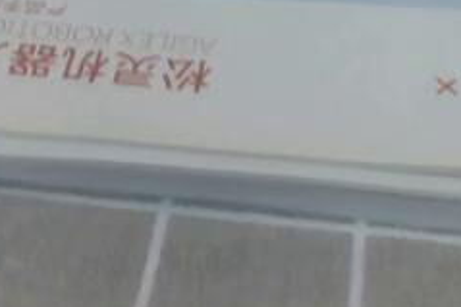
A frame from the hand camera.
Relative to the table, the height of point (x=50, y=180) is 0 in.
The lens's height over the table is 9 in.
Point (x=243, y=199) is 0 in above the table.
